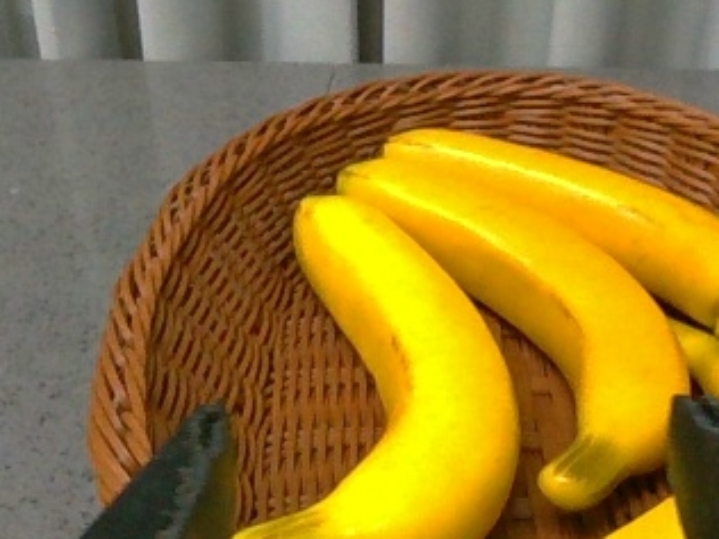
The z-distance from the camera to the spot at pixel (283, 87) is 0.61 m.
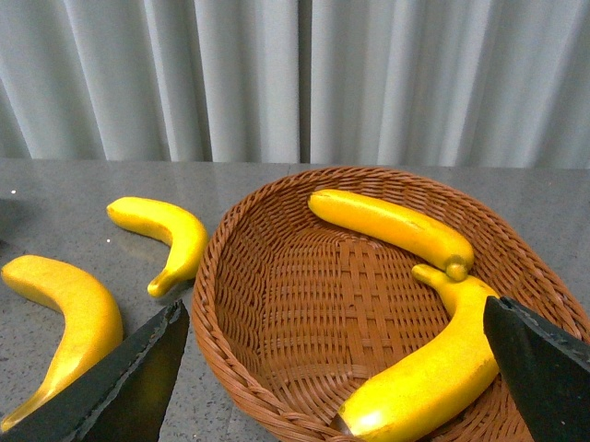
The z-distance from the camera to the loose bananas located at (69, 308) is 0.29 m.
